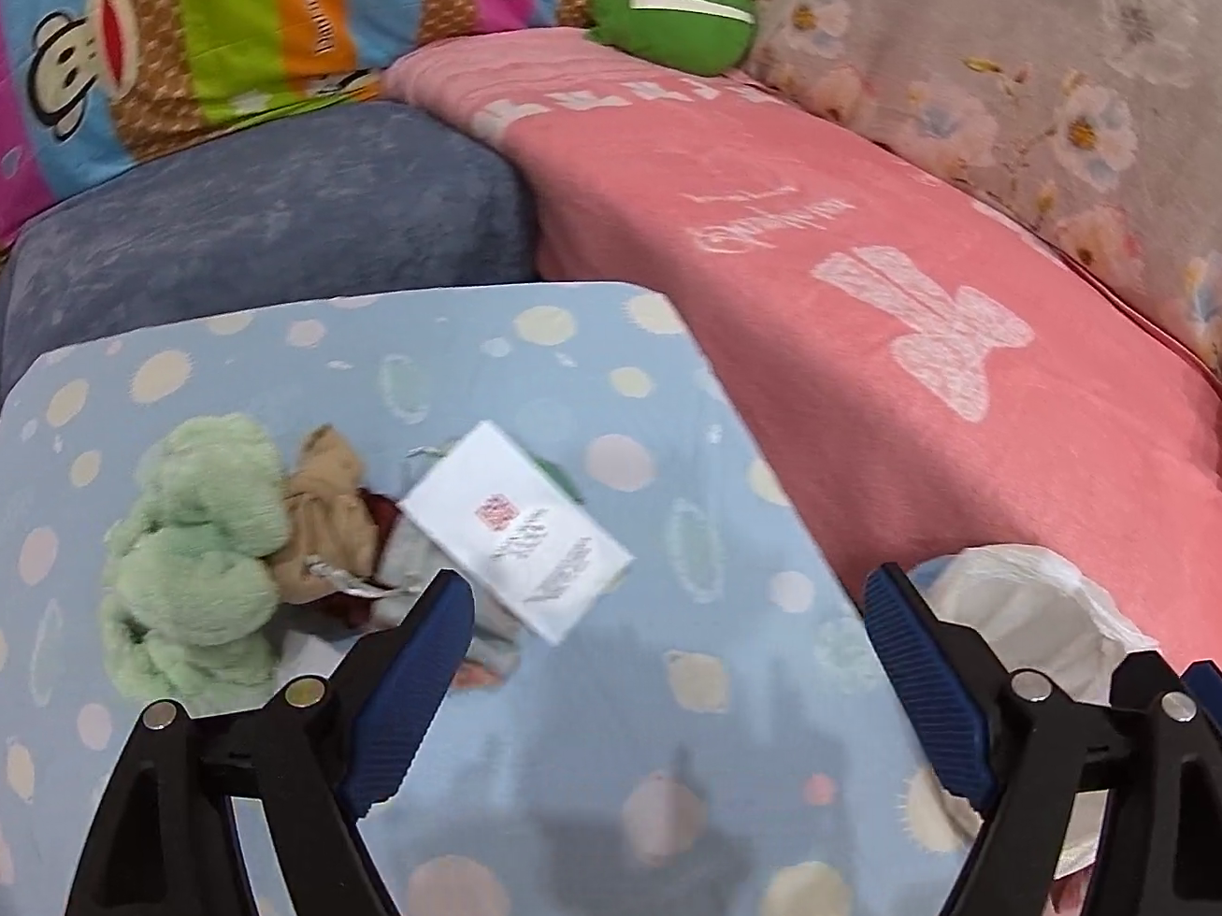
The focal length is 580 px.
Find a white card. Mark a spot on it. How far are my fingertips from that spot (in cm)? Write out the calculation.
Where the fingertips would meet: at (663, 562), depth ≈ 13.1 cm
White card: at (514, 533), depth ≈ 29.4 cm
Forward = object depth − fingertip depth = 29.4 − 13.1 = 16.3 cm
Right of the fingertips ≈ -7.9 cm
Down from the fingertips ≈ 2.9 cm
Total distance = √(forward² + right² + down²) = √(16.3² + (-7.9)² + 2.9²) = 18.3 cm
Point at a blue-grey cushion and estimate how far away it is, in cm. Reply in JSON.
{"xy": [343, 200], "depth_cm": 56.9}
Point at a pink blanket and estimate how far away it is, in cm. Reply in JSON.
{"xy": [935, 390], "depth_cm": 45.6}
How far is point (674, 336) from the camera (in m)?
0.499
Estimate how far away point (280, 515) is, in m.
0.204
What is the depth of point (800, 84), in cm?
103.5
